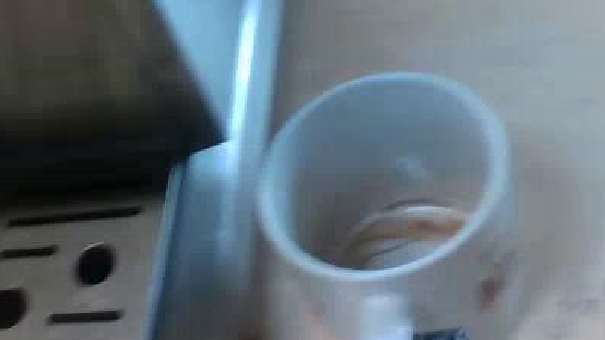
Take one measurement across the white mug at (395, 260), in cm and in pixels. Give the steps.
Physical span ≈ 7.6 cm
Opposite edges: (314, 304), (512, 198)
Apparent span = √((512 - 314)² + (304 - 198)²) = 225 px
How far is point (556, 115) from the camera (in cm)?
41.4
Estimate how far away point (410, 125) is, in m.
0.347
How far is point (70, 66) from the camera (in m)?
0.373
